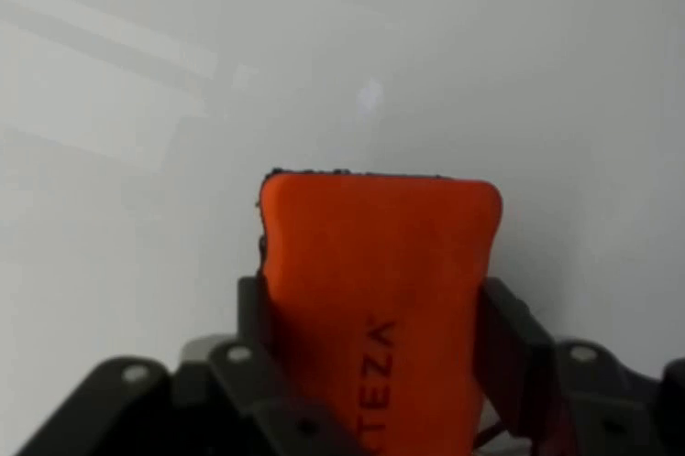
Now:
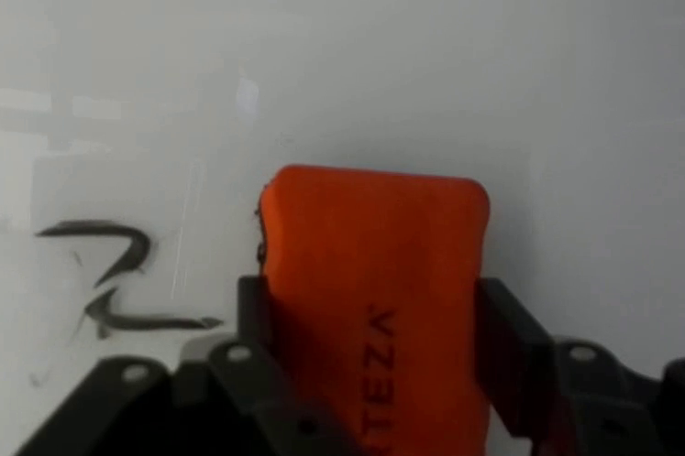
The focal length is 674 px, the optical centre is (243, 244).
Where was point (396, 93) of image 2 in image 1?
out of view
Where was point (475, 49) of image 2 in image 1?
out of view
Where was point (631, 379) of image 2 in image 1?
on the gripper
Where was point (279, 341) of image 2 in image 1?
on the gripper
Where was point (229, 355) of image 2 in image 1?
on the gripper
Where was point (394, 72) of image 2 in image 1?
out of view
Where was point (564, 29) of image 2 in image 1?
out of view
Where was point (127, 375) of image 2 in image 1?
on the gripper
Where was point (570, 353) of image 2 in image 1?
on the gripper
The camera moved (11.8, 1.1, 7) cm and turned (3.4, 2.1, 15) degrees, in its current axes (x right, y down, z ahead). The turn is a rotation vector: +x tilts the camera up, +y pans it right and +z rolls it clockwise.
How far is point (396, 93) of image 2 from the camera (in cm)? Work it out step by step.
Match in image 1: out of view, so can't triangulate
Estimated depth ≈ 18.4 cm
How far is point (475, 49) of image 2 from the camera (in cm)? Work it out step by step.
Match in image 1: out of view, so can't triangulate
Estimated depth ≈ 18.9 cm
